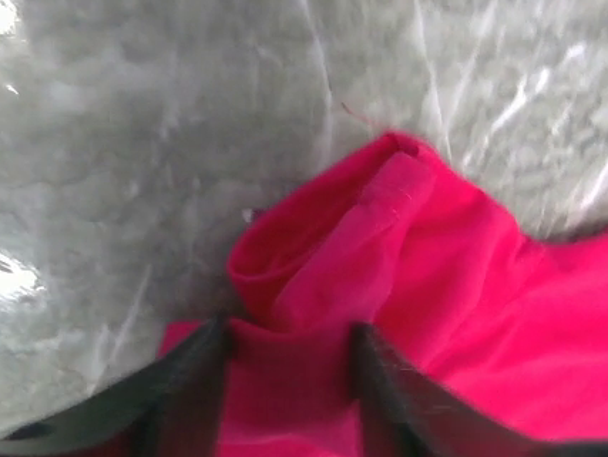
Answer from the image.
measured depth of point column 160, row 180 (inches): 6.1
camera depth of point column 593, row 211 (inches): 8.4
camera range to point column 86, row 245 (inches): 6.0
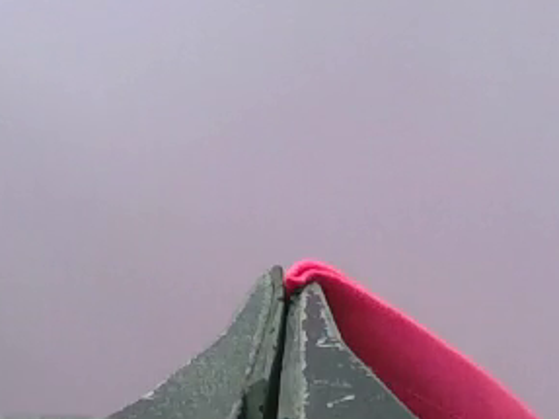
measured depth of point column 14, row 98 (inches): 29.5
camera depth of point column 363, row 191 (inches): 32.3
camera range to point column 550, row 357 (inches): 34.6
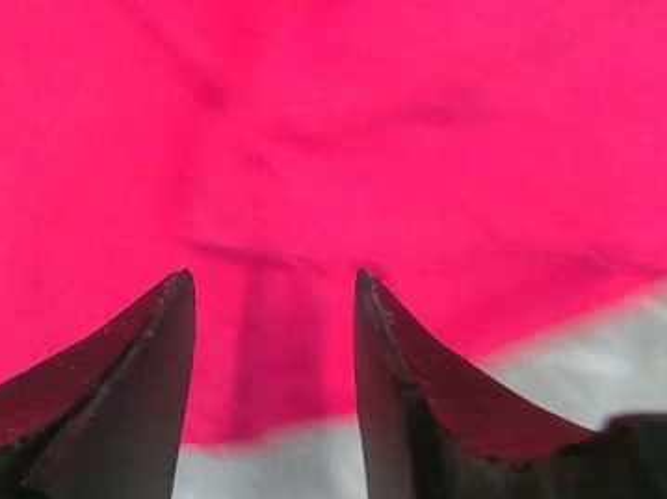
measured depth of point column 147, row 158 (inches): 7.5
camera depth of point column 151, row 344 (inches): 4.2
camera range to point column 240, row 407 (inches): 8.7
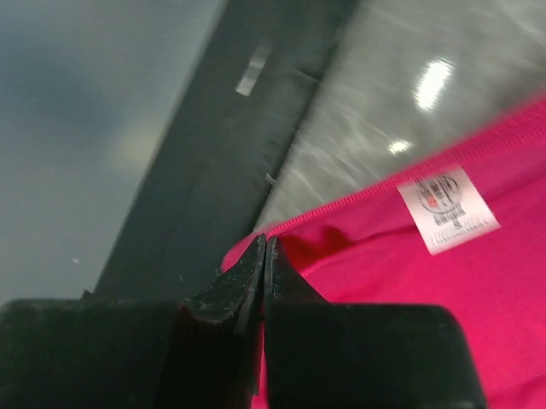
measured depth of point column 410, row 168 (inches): 12.2
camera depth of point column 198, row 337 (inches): 1.8
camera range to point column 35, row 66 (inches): 13.3
